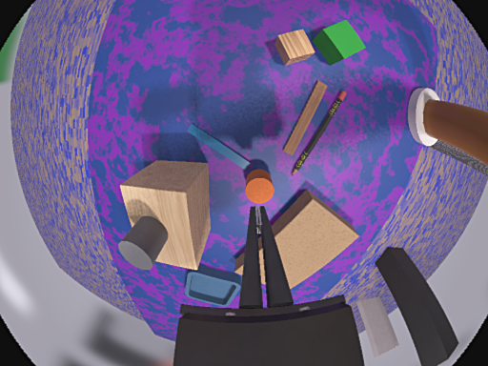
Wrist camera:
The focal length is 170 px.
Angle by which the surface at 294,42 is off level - 0 deg
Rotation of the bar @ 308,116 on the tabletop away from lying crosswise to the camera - 66 deg
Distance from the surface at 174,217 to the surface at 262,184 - 0.095 meters
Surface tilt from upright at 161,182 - 0 deg
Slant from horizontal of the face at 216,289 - 0 deg
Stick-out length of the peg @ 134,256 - 0.038 meters
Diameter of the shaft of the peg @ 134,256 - 0.036 meters
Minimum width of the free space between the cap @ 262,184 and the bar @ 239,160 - 0.008 meters
